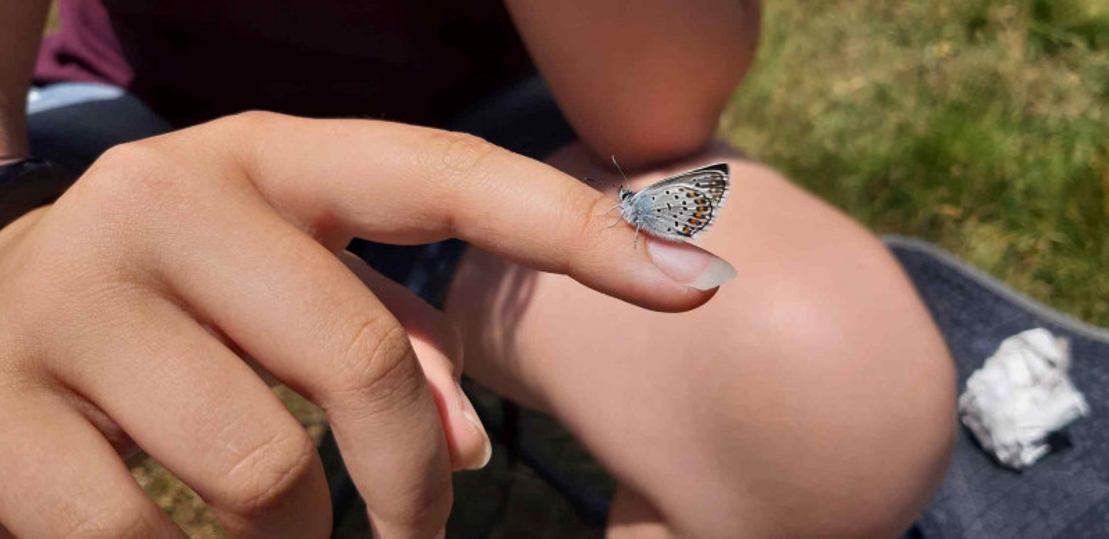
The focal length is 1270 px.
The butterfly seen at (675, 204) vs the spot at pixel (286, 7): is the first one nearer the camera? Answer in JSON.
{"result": true}
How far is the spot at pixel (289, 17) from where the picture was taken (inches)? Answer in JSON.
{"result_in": 8.8}
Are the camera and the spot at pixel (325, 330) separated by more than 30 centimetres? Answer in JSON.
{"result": false}
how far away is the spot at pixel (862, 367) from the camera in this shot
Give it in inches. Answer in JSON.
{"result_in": 7.5}
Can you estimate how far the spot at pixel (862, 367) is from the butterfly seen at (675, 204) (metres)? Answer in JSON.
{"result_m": 0.045}
